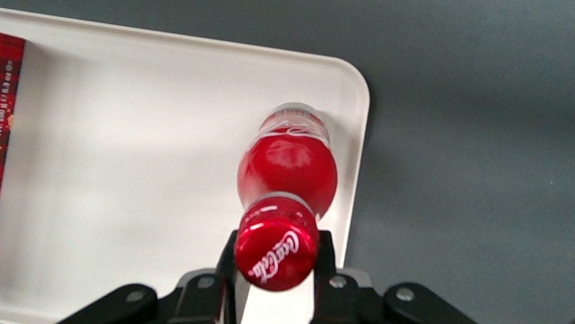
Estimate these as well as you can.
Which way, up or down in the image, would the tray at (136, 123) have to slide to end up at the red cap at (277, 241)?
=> Down
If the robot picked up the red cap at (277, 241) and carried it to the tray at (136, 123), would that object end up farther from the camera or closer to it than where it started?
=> Farther
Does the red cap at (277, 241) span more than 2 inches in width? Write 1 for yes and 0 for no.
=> 0
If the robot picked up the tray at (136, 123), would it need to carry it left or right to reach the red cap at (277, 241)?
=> Right
